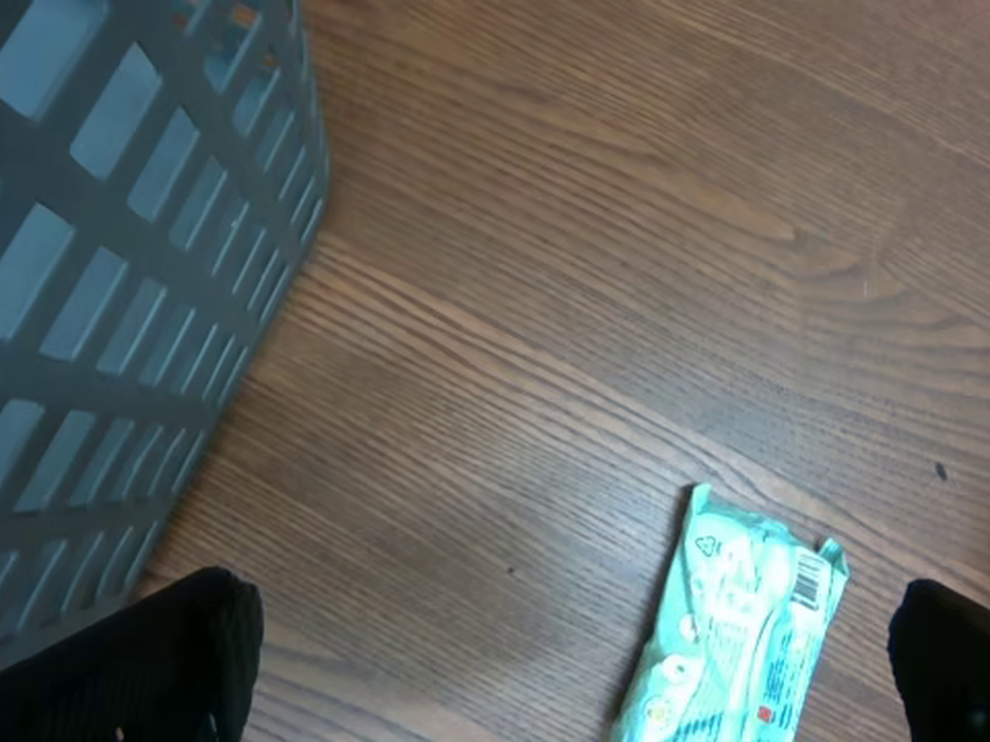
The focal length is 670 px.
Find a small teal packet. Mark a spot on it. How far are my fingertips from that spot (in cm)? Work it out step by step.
Where the fingertips would meet: pixel (561, 610), depth ≈ 9.5 cm
Small teal packet: pixel (751, 598), depth ≈ 29.2 cm
Forward = object depth - fingertip depth = 29.2 - 9.5 = 19.7 cm
Right of the fingertips ≈ 8.1 cm
Down from the fingertips ≈ 6.5 cm
Straight-line distance = √(forward² + right² + down²) = √(19.7² + 8.1² + 6.5²) = 22.3 cm
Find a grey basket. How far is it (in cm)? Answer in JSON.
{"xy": [118, 163], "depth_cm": 14.1}
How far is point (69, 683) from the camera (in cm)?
6.3
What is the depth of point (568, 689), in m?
0.30
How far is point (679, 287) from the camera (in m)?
0.34
